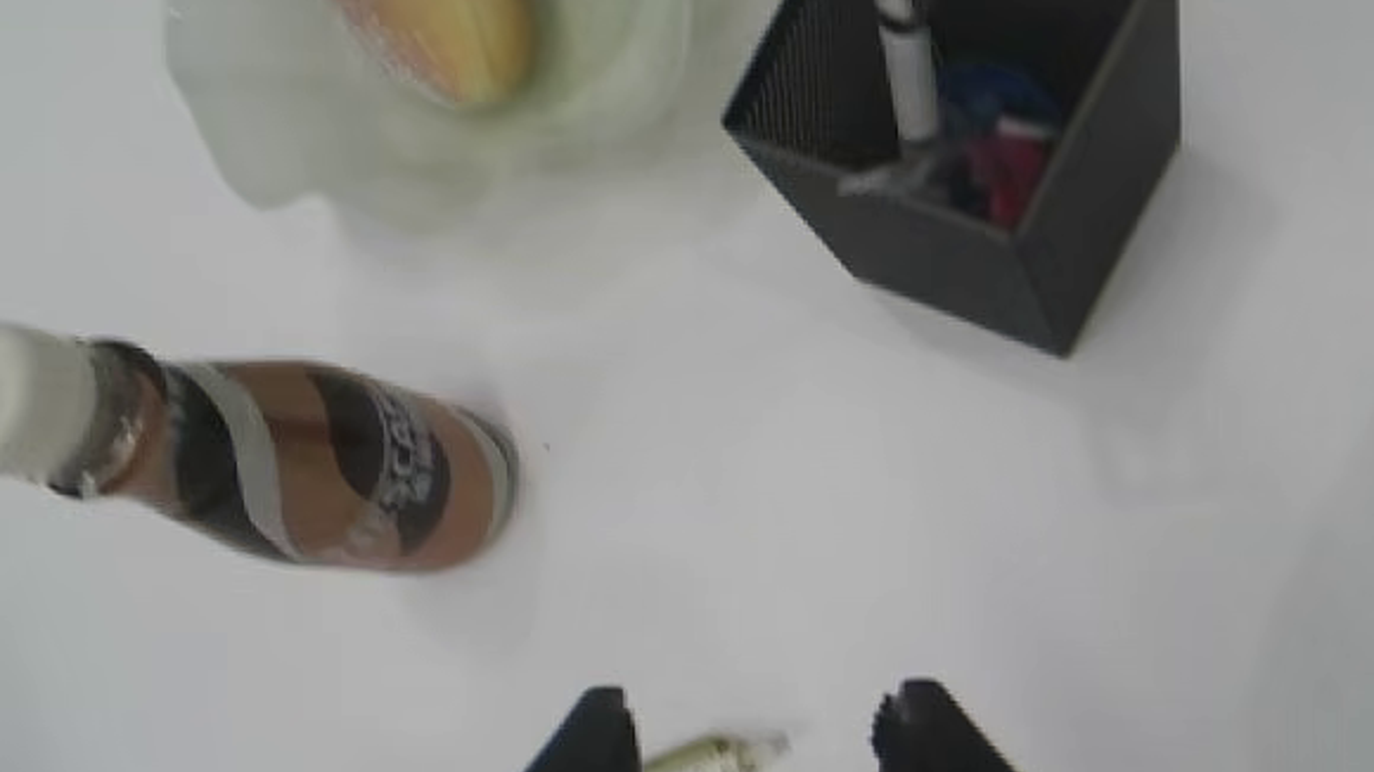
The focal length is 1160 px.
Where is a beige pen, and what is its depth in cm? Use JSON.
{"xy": [707, 766], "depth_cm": 33.3}
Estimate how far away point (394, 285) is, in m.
0.41
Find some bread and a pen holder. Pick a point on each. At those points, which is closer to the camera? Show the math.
Bread: pixel (444, 15), depth ≈ 36.7 cm
Pen holder: pixel (1086, 20), depth ≈ 28.1 cm
Depths: 28.1 < 36.7
Closer: pen holder
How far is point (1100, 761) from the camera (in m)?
0.31
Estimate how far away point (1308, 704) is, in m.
0.29
